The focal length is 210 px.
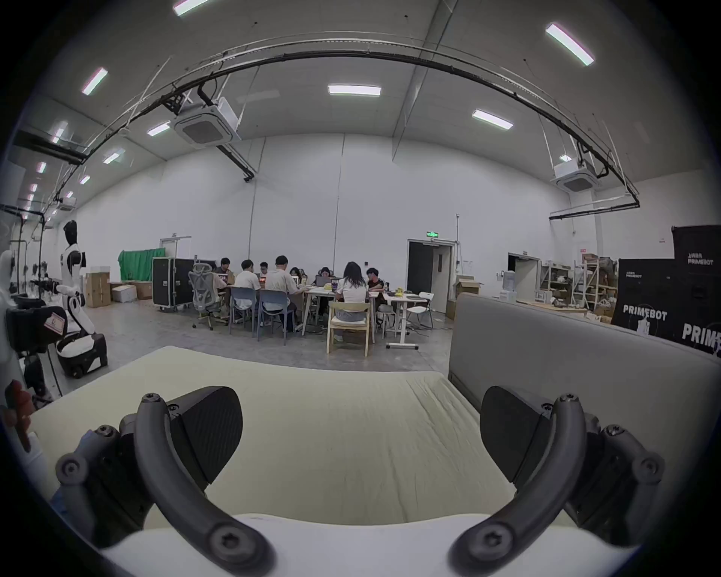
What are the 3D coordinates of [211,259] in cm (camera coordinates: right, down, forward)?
(-470.6, -94.0, 571.9)

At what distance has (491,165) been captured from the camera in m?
5.909

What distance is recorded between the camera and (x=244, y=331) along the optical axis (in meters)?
3.352

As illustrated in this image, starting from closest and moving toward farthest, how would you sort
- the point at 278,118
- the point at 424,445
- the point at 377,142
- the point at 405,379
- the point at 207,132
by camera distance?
the point at 424,445 → the point at 405,379 → the point at 207,132 → the point at 278,118 → the point at 377,142

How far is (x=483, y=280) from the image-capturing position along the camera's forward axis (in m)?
6.219

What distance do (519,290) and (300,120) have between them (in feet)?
32.309

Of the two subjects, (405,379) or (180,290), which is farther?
(180,290)

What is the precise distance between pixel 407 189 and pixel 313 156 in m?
3.061

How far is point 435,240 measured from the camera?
602.6 cm

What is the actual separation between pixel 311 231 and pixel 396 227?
7.959 feet

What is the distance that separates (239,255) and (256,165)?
294.4 cm

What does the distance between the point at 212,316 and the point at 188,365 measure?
3320 mm

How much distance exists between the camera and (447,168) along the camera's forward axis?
586.5 cm

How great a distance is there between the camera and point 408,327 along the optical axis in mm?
4515

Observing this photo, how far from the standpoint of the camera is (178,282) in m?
4.004

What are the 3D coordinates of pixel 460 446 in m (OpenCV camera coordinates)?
(0.362, 0.567, 0.577)

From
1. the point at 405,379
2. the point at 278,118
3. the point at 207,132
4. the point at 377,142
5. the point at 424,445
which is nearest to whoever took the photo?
the point at 424,445

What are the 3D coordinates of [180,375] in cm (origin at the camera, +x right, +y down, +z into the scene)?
(-100.1, 48.0, 85.4)

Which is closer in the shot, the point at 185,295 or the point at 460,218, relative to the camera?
the point at 185,295

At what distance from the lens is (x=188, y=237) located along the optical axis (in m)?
5.597

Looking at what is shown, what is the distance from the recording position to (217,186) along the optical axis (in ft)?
18.141

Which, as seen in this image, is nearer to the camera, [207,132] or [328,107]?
[207,132]

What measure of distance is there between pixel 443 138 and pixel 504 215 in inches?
130.87
